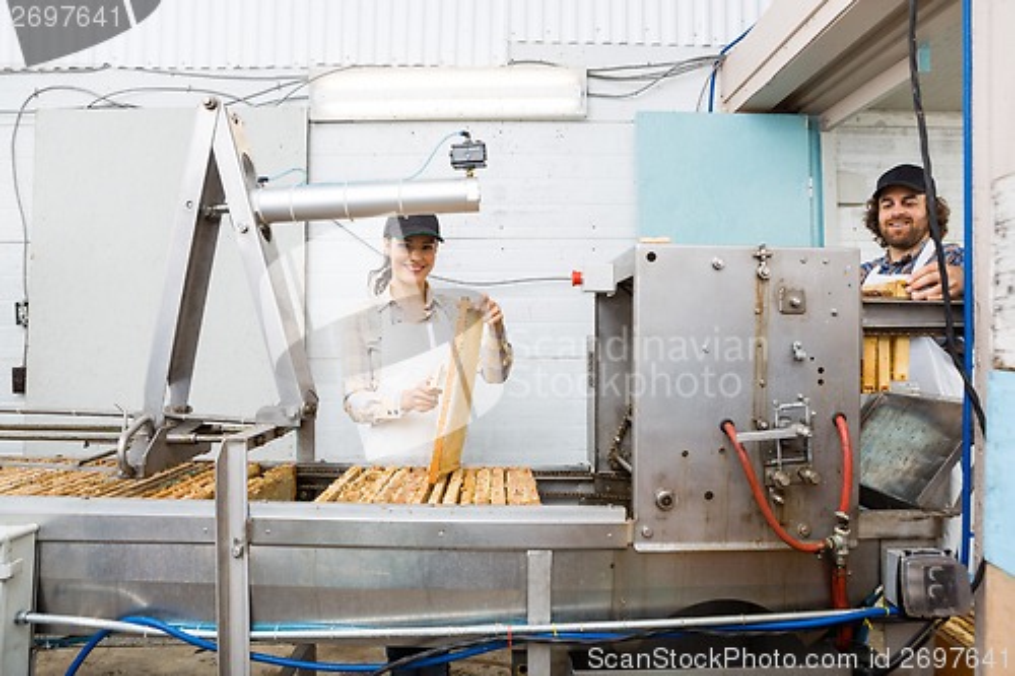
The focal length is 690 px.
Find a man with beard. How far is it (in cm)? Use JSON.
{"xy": [914, 266], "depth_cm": 225.8}
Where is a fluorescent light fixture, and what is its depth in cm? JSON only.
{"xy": [449, 94], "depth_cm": 327.8}
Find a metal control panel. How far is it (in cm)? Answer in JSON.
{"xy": [731, 374], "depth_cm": 156.0}
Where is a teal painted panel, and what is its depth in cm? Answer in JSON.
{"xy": [729, 179], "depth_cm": 325.2}
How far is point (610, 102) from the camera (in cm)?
334.0
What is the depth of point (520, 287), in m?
3.356
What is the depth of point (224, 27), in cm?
333.8
